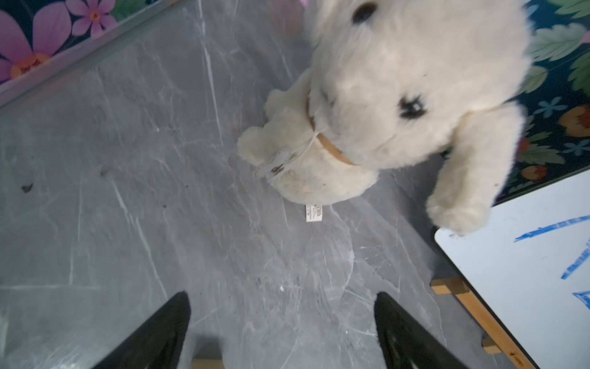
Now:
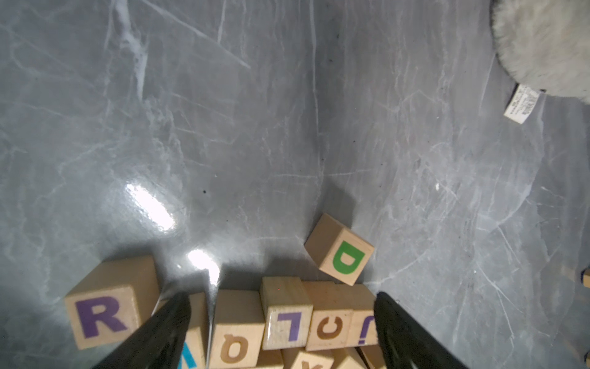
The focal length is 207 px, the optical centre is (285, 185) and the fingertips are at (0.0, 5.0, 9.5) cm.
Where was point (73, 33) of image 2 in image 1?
out of view
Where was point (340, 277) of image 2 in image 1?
out of view
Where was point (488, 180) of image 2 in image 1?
[318, 264]
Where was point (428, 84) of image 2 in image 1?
[243, 231]
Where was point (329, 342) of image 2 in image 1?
out of view
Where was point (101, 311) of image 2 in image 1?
out of view
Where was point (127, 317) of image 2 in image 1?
out of view
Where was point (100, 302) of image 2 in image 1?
out of view
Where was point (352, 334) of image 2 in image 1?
out of view
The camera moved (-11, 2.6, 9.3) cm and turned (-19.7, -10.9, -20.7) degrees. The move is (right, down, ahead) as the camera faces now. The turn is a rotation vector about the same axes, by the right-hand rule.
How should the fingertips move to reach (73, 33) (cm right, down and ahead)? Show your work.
Match in image 1: out of view, so can't triangulate
Estimated depth ≈ 10.2 cm
Right of the camera ≈ -10.5 cm
Down from the camera ≈ -7.1 cm
Offset = (right, down, depth) − fingertips = (-10.5, -7.1, 10.2) − (0.0, 5.0, 9.5) = (-10.5, -12.1, 0.7) cm
Would the fingertips close on that exact spot? no
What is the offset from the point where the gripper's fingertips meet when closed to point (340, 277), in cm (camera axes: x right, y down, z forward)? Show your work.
Match in image 1: out of view, so can't triangulate
Estimated depth ≈ 13.2 cm
Right of the camera ≈ 3.5 cm
Down from the camera ≈ 5.5 cm
Offset = (right, down, depth) − fingertips = (3.5, 5.5, 13.2) − (0.0, 5.0, 9.5) = (3.5, 0.5, 3.7) cm
Would the fingertips close on that exact spot? no
